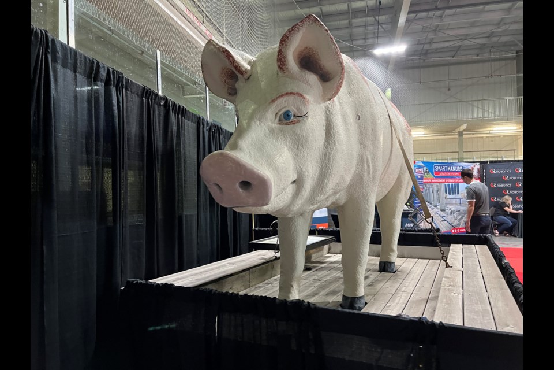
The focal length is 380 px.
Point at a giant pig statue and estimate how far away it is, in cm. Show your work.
Position in the image: (309, 148)
Edge pixels: (262, 51), (364, 303)
Apparent size = sqrt((364 - 262)^2 + (303 - 51)^2) = 272 px
Actual size: about 170.3 cm
Distance from the camera = focal length * actual size / apparent size = 380 * 170.3 / 272 = 237.9 cm
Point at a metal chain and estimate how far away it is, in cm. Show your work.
Position in the image: (438, 243)
Edge pixels: (426, 218), (448, 267)
Apparent size = sqrt((448 - 426)^2 + (267 - 218)^2) = 54 px
Actual size: about 54.0 cm
Distance from the camera = focal length * actual size / apparent size = 380 * 54.0 / 54 = 380.0 cm
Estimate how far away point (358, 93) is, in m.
2.85
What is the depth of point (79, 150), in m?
3.04
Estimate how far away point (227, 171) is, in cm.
195.5
